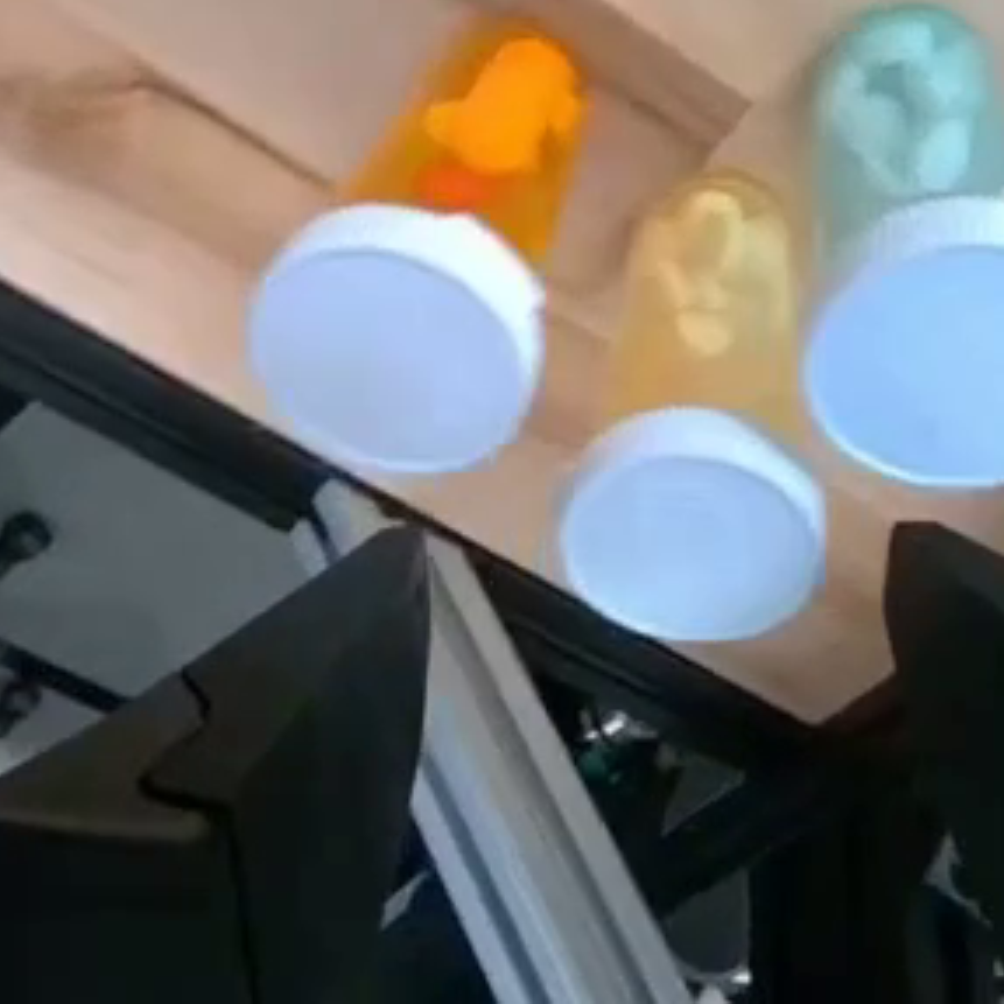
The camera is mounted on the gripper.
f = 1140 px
Using only one horizontal arrow key, which one, left or right, walks a crosshair from the white cap at <393, 302> onto the yellow bottle at <697, 502>?
Answer: right
To grab the white cap at <393, 302> from the side while staying clear of the yellow bottle at <697, 502>, approach from its left or right side, camera's view?
Answer: left
